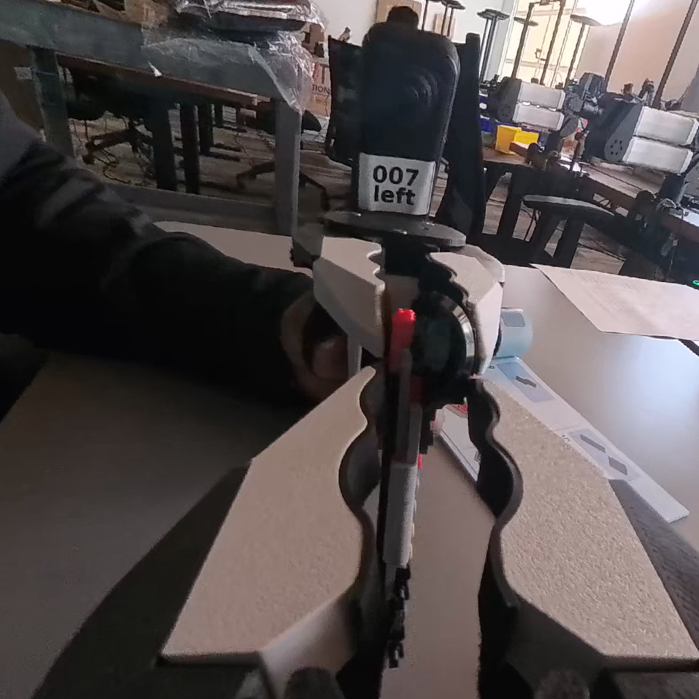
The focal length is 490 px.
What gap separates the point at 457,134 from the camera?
1378 mm

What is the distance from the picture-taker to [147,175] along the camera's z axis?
11.245 ft

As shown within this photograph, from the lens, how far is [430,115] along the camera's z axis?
0.251 m

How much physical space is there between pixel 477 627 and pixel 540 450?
148mm

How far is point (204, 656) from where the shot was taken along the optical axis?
0.062 m

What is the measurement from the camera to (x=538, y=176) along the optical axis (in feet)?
5.659

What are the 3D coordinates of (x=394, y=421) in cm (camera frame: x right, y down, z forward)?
(1.4, 2.1, 14.0)

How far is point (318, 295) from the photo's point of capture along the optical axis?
19.3 cm

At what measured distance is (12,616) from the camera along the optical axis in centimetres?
20.0

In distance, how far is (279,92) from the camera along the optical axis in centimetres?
170.2

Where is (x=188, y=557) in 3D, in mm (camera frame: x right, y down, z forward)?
(-24, 33, 78)

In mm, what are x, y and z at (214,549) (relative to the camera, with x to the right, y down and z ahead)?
(-21, 32, 79)

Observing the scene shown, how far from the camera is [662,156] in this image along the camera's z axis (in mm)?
1149

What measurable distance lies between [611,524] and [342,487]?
0.159 ft
